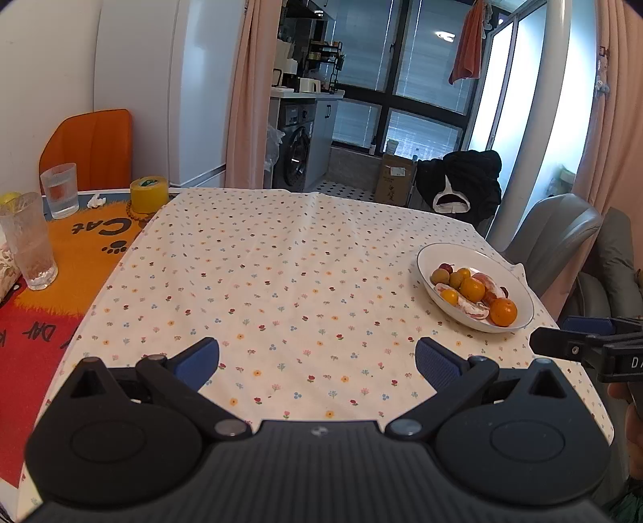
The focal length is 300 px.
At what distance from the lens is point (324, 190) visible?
2664mm

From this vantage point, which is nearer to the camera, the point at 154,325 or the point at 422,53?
the point at 154,325

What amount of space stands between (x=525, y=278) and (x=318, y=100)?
2.093 meters

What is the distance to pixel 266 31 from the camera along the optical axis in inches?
38.95

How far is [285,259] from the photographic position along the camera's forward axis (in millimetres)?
431

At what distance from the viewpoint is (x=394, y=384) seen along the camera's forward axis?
11.30 inches

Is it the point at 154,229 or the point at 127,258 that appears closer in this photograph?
the point at 127,258

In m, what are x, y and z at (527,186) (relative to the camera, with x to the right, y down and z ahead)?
(0.997, -0.398, 1.139)

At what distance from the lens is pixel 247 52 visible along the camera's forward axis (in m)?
0.999

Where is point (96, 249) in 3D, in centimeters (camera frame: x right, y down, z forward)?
(-36.0, -3.2, 38.4)

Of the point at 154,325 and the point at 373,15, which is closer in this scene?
the point at 154,325

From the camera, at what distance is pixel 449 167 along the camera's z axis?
1251 mm

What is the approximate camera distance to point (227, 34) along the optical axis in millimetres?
860

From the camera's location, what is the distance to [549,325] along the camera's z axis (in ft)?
1.310

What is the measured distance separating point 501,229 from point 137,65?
1765 mm

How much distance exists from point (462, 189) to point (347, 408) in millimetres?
1265

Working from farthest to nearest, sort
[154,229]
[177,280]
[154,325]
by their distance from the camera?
[154,229] > [177,280] > [154,325]

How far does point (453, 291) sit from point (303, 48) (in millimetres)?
2914

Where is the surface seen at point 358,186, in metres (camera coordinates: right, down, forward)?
(0.394, -0.828, 2.911)

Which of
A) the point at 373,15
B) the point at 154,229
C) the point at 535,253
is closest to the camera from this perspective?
the point at 154,229

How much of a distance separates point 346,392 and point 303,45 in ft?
9.976

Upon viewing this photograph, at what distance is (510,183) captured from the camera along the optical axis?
1.215m

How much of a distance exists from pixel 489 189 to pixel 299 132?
126.8cm
